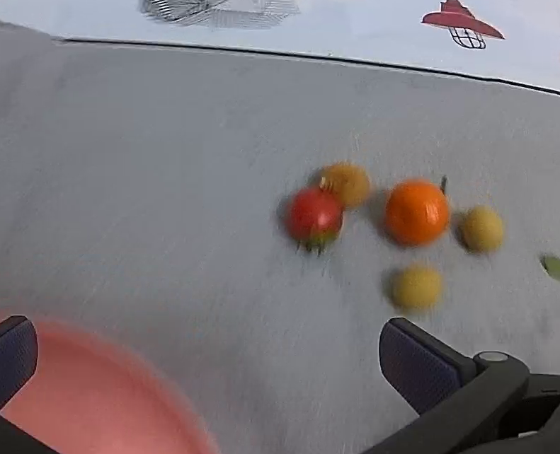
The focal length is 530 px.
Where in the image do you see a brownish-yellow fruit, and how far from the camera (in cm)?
[345, 184], 31.3 cm

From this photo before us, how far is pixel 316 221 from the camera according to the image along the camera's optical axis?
0.298m

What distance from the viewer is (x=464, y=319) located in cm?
29.6

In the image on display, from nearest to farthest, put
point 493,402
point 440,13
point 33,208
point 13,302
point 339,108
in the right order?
point 493,402
point 13,302
point 33,208
point 339,108
point 440,13

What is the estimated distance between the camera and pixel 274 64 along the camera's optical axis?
375 millimetres

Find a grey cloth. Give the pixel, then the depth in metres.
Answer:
(120, 182), 0.309 metres

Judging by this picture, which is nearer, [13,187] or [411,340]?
[411,340]

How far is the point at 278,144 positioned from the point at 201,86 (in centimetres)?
7.1

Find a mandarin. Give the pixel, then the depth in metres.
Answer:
[415,212], 0.299 metres

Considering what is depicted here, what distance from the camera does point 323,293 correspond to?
0.294m

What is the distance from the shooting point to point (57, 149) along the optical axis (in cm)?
31.1

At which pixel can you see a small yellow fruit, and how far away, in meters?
(481,228), 0.311 meters

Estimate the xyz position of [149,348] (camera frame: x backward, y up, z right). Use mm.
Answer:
(-263, -64, -67)

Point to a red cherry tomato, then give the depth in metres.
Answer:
[315,216], 0.298 metres

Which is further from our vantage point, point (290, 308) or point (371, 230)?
point (371, 230)

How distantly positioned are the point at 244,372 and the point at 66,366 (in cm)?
9.0

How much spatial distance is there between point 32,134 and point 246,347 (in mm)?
194

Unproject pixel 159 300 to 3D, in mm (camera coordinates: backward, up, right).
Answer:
(-277, -40, -64)

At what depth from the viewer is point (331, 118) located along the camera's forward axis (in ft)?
1.172

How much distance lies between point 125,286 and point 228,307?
0.057 meters

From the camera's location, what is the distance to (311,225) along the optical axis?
0.298 metres

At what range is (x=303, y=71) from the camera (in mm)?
375

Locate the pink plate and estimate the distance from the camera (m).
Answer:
(113, 402), 0.231 m
